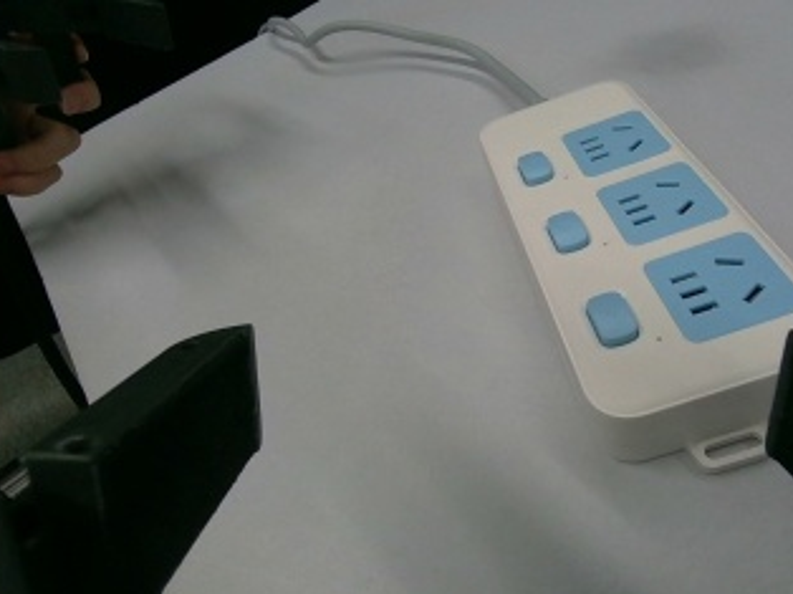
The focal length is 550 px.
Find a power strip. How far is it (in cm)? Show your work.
Location: (678, 294)
Endpoints: (553, 320), (763, 233)
Span in the image = √((763 − 553)² + (320 − 233)²) = 227 px
Actual span ≈ 7.0 cm
Depth = focal length × actual span / span in the image = 550 × 7.0 / 227 = 17.0 cm
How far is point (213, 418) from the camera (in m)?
0.079
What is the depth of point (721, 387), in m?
0.139
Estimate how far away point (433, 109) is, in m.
0.340
